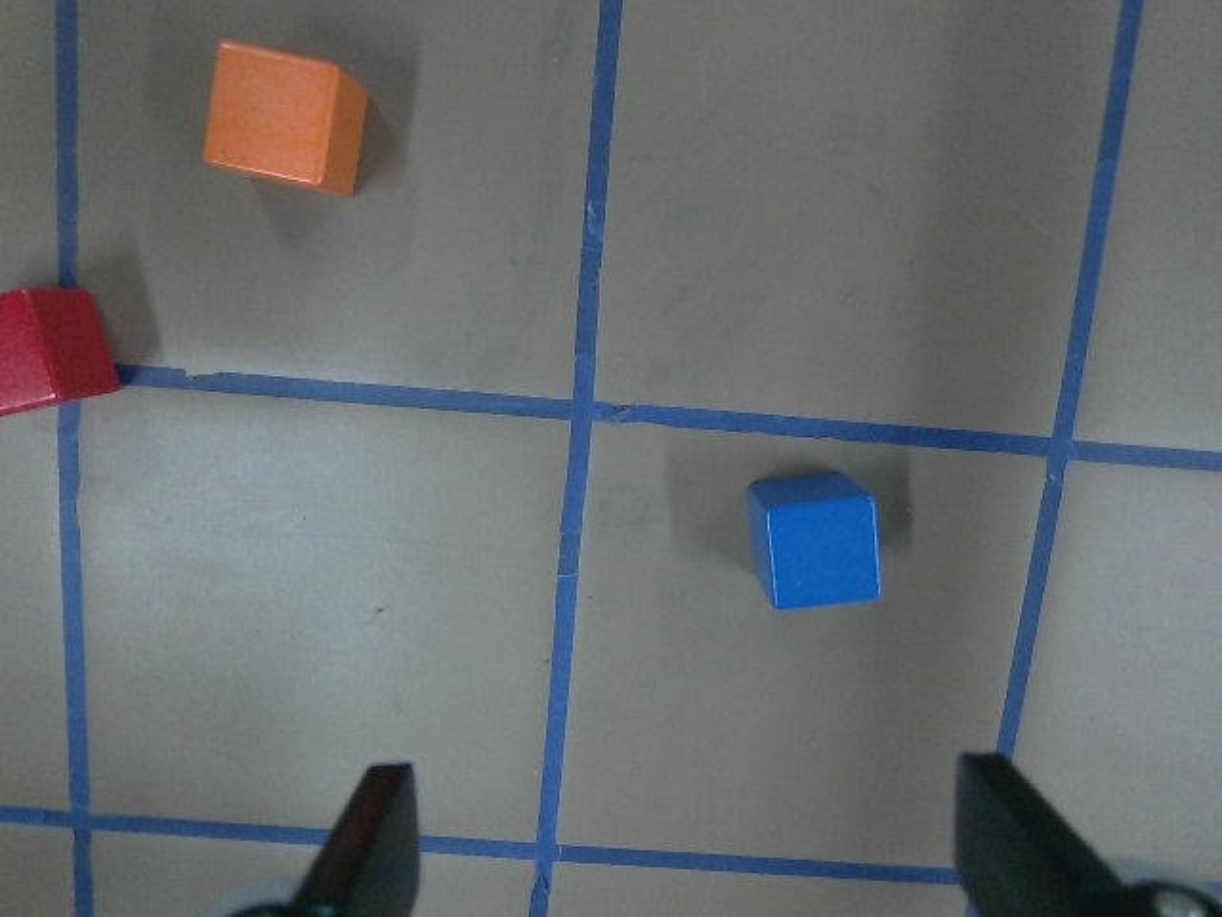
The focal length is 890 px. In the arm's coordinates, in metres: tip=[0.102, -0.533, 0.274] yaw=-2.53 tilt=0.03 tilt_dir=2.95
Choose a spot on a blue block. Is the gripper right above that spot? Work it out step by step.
Blue block: at (812, 524)
Where the gripper would land: (630, 503)
Gap right in the image: about 0.079 m
Gap up in the image: about -0.003 m
Image right, in the arm's axes = (cos(yaw), sin(yaw)) = (cos(-2.53), sin(-2.53)) = (-0.819, -0.574)
Image up, in the arm's axes = (-sin(yaw), cos(yaw)) = (0.574, -0.819)
Move = gap right * image right + gap up * image up = 0.079 * (-0.819, -0.574) + (-0.003) * (0.574, -0.819) = (-0.066, -0.043) m
New position = tip + move = (0.102, -0.533) + (-0.066, -0.043) = (0.036, -0.576) m
Distance to move = sqrt((-0.066)^2 + (-0.043)^2) = 0.079 m
Lined up (within 0.02 m)? 0.079 >= 0.02, so no
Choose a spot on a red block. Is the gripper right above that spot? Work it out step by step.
Red block: at (58, 362)
Where the gripper would land: (630, 503)
Gap right in the image: about -0.242 m
Gap up in the image: about 0.076 m
Image right, in the arm's axes = (cos(yaw), sin(yaw)) = (cos(-2.53), sin(-2.53)) = (-0.819, -0.574)
Image up, in the arm's axes = (-sin(yaw), cos(yaw)) = (0.574, -0.819)
Move = gap right * image right + gap up * image up = -0.242 * (-0.819, -0.574) + 0.076 * (0.574, -0.819) = (0.242, 0.077) m
New position = tip + move = (0.102, -0.533) + (0.242, 0.077) = (0.344, -0.456) m
Distance to move = sqrt(0.242^2 + 0.077^2) = 0.254 m
Lined up (within 0.02 m)? 0.254 >= 0.02, so no
